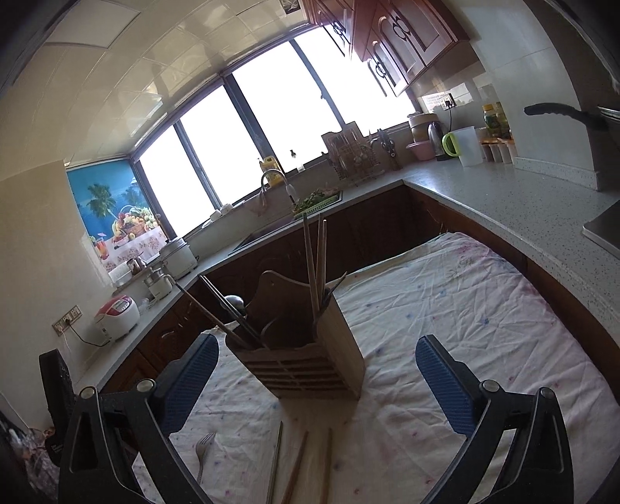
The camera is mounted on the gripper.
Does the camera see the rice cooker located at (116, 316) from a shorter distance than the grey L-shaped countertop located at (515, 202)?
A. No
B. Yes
A
